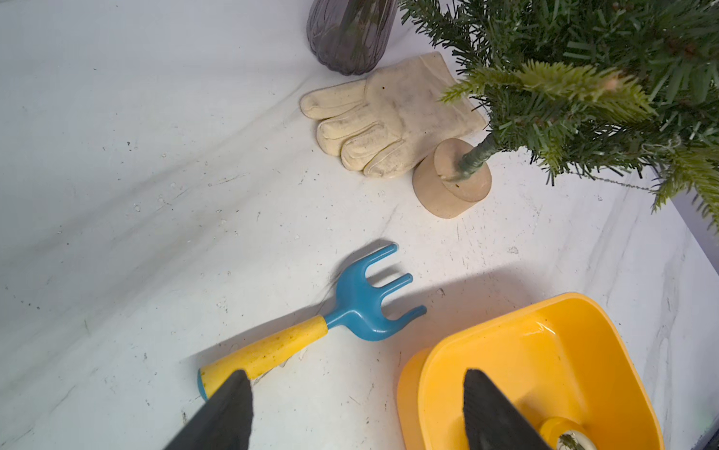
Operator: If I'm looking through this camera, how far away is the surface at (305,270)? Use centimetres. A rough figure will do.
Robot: 31 centimetres
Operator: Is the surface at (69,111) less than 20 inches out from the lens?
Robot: yes
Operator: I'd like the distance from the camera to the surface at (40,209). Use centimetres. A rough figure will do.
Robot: 26 centimetres
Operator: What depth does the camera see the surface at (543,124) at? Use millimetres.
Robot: 183 millimetres
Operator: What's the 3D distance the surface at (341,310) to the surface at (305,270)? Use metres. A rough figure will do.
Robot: 0.05 metres
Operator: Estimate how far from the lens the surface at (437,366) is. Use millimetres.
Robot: 327 millimetres
